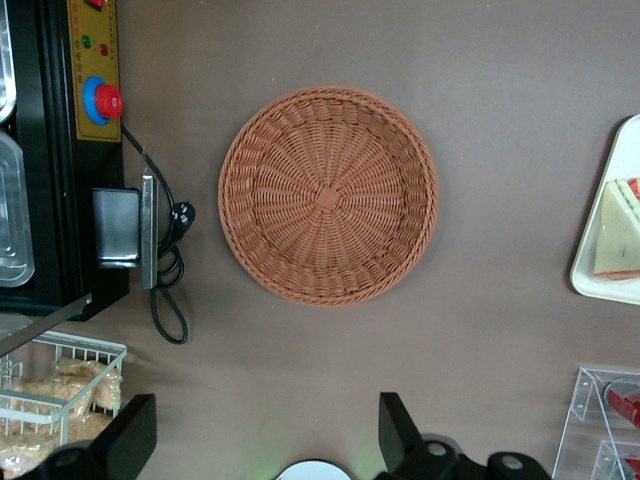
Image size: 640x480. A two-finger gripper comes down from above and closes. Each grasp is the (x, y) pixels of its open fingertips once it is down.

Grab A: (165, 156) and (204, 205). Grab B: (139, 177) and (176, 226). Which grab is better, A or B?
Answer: B

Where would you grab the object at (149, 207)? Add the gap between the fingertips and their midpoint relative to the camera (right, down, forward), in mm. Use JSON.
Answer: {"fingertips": [[138, 232], [177, 236]], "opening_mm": 55, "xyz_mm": [-230, -15, 541]}

